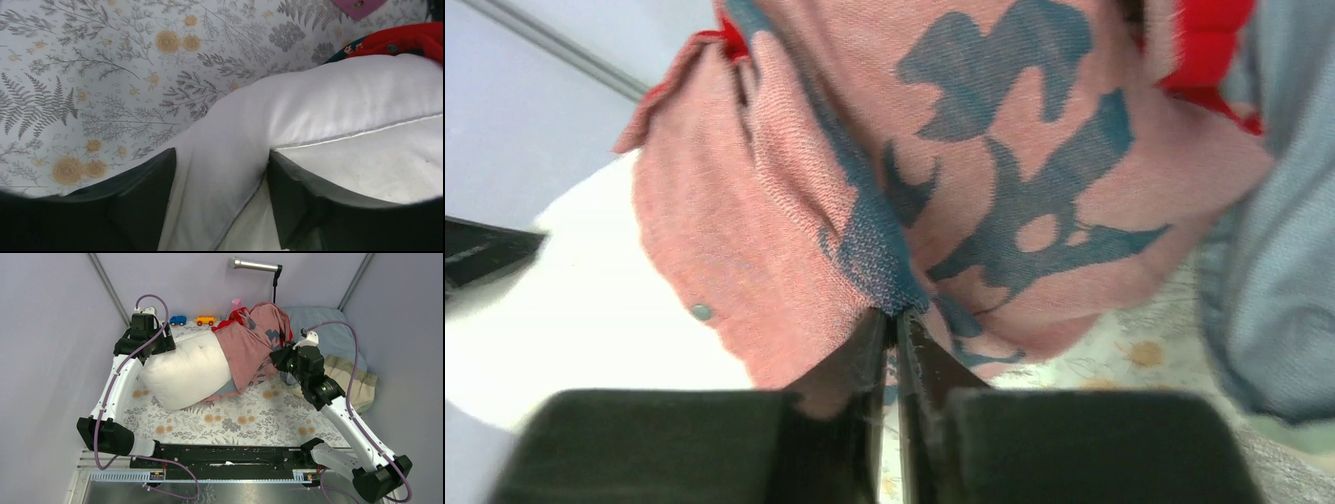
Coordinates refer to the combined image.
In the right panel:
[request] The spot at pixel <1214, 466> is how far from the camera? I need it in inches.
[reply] Its depth is about 1.2 in.
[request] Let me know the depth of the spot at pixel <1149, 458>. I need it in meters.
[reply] I'd say 0.031 m.
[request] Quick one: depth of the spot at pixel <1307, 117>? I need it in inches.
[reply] Maybe 10.7 in.
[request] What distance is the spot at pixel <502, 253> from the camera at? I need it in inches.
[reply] The spot at pixel <502, 253> sits about 13.4 in away.
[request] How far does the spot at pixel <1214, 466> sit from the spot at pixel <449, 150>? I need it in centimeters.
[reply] ~88.0 cm
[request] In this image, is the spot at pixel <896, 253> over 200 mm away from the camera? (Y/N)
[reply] N
